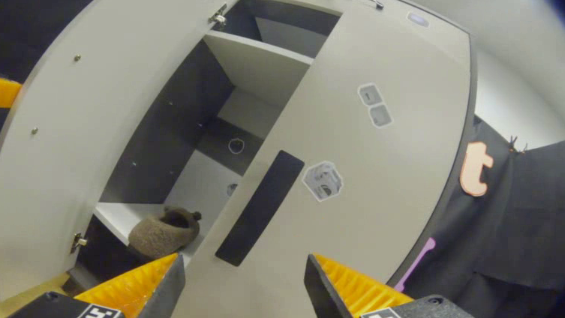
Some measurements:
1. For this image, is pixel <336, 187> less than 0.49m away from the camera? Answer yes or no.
Yes
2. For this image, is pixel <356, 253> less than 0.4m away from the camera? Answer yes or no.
Yes
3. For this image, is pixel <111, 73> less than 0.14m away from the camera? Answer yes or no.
No
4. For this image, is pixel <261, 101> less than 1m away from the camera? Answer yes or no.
Yes
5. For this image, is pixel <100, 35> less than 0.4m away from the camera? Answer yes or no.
Yes
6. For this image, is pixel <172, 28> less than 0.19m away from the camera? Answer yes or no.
No
